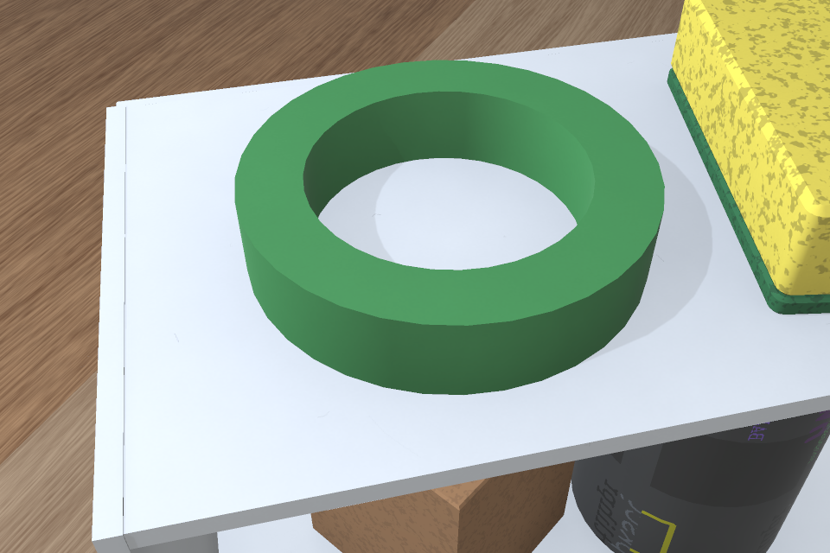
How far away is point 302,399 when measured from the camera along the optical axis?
212mm

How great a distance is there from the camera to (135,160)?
0.919 ft

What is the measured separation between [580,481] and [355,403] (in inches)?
7.21

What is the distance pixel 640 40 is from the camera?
0.332m

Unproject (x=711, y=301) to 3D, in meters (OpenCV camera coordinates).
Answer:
(0.077, 0.007, 0.235)

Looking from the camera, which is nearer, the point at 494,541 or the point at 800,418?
the point at 800,418

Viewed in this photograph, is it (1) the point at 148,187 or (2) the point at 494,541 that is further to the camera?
(2) the point at 494,541

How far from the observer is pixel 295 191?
23.0cm

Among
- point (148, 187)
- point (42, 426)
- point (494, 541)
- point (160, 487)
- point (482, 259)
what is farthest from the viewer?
point (42, 426)

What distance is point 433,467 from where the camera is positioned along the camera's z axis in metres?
0.198

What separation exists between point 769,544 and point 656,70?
0.623 ft

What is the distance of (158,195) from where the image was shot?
10.53 inches

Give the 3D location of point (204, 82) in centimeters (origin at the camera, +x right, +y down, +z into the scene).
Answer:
(-41.4, -38.2, 177.4)

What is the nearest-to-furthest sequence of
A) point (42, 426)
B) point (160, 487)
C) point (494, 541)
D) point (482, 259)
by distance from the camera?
point (160, 487) → point (482, 259) → point (494, 541) → point (42, 426)

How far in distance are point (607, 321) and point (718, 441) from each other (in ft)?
0.327

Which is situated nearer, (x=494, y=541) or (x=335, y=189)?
(x=335, y=189)

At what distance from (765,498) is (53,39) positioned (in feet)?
6.248

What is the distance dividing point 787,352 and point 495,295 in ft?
0.254

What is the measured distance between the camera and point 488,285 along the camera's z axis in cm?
20.5

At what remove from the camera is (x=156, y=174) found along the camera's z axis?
0.275 metres

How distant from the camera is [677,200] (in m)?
0.264

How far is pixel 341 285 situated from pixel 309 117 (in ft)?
0.227

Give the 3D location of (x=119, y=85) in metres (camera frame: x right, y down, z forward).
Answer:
(-0.579, -0.376, 1.769)
